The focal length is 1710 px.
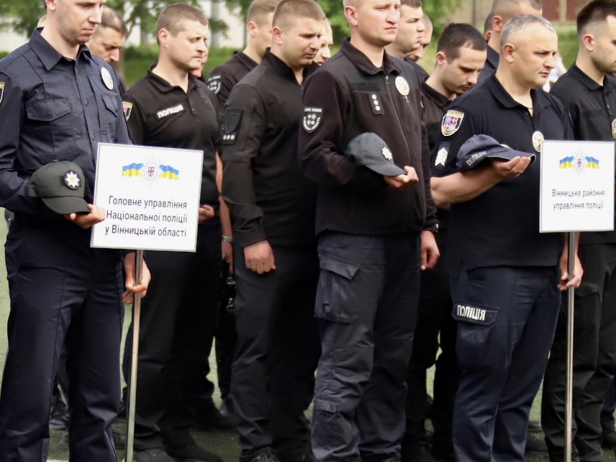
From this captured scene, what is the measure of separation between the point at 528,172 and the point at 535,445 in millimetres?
2054

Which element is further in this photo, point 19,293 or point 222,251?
point 222,251

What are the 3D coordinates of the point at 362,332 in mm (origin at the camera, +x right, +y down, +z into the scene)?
(245, 462, 7898)

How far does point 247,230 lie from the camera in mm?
8218

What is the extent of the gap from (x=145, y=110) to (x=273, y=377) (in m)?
1.55

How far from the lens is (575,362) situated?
8047mm

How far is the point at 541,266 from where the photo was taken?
25.2ft

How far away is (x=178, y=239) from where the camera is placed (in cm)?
648

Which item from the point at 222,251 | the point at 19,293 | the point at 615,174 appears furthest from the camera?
the point at 222,251

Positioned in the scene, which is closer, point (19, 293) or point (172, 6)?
point (19, 293)

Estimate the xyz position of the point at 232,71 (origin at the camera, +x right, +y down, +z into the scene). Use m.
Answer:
(-0.46, -0.96, 10.32)

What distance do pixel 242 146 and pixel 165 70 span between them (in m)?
0.88

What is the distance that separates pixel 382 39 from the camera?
7818 millimetres

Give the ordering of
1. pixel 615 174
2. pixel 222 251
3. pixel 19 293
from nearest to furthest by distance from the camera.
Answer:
pixel 19 293
pixel 615 174
pixel 222 251

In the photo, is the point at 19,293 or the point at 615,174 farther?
the point at 615,174

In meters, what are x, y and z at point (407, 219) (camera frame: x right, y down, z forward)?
(0.45, -0.06, 7.92)

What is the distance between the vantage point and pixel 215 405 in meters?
9.77

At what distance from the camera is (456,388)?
8.83 metres

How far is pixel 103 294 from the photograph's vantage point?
21.7 feet

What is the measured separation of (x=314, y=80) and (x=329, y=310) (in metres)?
1.06

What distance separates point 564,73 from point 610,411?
2471 mm

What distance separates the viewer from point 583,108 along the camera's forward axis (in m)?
7.98

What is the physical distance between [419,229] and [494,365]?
0.77m
